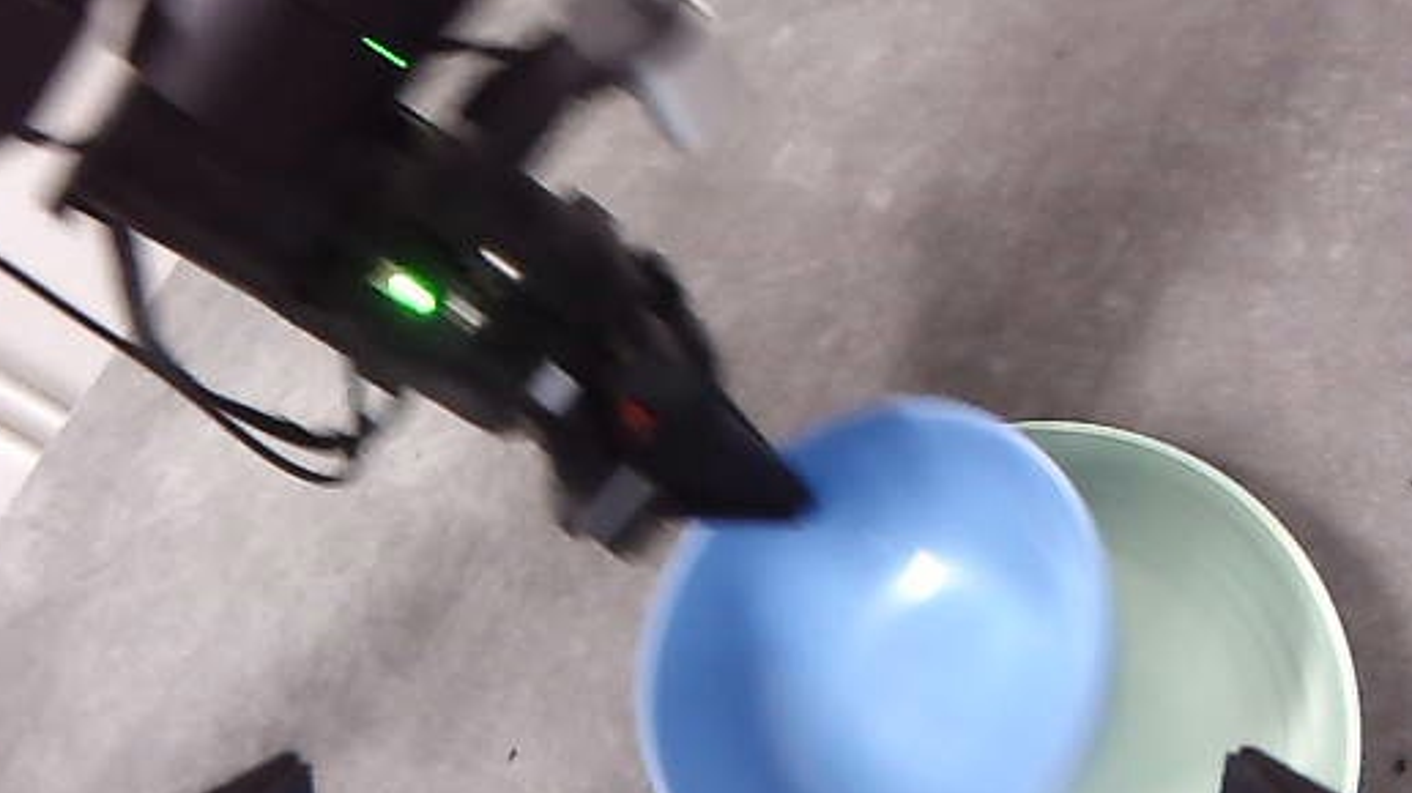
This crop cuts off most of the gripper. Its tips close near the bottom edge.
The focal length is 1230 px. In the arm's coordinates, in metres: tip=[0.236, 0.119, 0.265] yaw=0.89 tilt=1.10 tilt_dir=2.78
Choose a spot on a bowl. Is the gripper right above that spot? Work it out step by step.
Bowl: pixel (879, 641)
Going straight down, the gripper lands: below the image
Gap right in the image ≈ -0.078 m
Gap up in the image ≈ 0.136 m
Image right, in the arm's axes = (cos(yaw), sin(yaw)) = (cos(0.89), sin(0.89)) = (0.629, 0.777)
Image up, in the arm's axes = (-sin(yaw), cos(yaw)) = (-0.777, 0.629)
Move = gap right × image right + gap up × image up = -0.078 × (0.629, 0.777) + 0.136 × (-0.777, 0.629) = (-0.155, 0.025) m
Goal = tip + move = (0.236, 0.119) + (-0.155, 0.025) = (0.081, 0.144) m
Distance to move = √((-0.155)² + 0.025²) = 0.157 m
Lined up (within 0.02 m)? 0.157 ≥ 0.02, so no
